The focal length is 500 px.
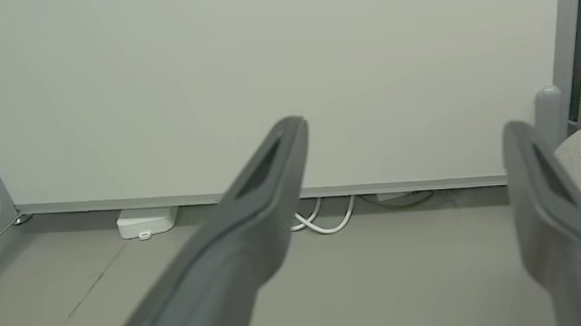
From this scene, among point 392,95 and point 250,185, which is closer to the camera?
point 250,185

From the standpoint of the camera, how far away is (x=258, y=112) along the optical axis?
0.818 metres

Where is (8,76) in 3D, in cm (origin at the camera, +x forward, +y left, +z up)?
(87.2, 43.3, 14.0)

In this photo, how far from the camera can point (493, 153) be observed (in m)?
0.774

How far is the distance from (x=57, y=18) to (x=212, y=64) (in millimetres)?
230

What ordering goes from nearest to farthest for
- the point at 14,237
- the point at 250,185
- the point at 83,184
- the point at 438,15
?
the point at 250,185, the point at 438,15, the point at 83,184, the point at 14,237

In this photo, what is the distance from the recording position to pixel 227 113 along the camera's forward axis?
0.829 metres

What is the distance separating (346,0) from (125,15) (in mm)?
323

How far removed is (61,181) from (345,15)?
59.2 centimetres

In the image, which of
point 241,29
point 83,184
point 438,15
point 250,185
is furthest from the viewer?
point 83,184

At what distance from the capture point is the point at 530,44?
2.164 ft

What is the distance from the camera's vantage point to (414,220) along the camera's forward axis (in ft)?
2.853

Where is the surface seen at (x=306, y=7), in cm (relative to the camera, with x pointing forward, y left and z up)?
(70.4, -2.1, 22.2)

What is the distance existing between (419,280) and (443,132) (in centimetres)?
23.5

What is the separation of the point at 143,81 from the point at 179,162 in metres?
0.152

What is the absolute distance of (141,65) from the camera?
81.2 centimetres

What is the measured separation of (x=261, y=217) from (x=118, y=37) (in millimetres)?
777

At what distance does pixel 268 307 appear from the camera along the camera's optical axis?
0.788m

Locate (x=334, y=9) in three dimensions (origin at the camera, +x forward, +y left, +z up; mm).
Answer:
(697, -59, 220)

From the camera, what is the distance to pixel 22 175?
38.76 inches

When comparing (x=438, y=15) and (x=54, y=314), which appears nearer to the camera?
(x=438, y=15)

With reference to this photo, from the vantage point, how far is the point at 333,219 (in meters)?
0.923
